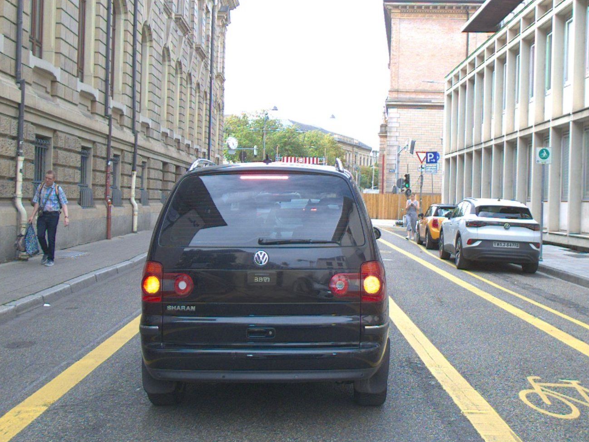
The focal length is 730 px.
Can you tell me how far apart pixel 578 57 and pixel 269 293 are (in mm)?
21233

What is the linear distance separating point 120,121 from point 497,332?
59.7 feet

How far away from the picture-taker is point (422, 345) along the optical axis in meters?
7.77

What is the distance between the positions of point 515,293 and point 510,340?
462 cm

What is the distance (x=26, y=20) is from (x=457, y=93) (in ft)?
103

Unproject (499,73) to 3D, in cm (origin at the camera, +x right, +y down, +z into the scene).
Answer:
(928, -633, 3278)

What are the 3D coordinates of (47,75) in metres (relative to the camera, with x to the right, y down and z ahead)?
(-5.67, -3.19, 16.89)

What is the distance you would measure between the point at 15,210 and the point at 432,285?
831 cm

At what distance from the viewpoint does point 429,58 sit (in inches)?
2515

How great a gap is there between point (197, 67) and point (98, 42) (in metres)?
20.3

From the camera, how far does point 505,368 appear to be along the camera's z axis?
22.5 feet

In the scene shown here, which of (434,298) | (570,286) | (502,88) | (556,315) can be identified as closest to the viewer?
(556,315)

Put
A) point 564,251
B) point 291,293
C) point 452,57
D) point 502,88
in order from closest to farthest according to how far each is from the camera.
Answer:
point 291,293 < point 564,251 < point 502,88 < point 452,57

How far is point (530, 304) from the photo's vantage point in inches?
447

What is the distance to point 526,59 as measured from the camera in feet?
94.6

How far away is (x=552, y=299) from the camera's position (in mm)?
12033

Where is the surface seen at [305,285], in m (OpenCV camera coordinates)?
(0.07, 0.40, 4.76)

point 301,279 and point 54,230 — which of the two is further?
point 54,230

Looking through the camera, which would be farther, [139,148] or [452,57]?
[452,57]

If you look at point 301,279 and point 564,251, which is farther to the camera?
point 564,251

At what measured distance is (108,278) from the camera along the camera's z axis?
47.0 ft

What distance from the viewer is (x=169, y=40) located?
105 ft

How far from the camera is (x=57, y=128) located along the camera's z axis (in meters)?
17.5
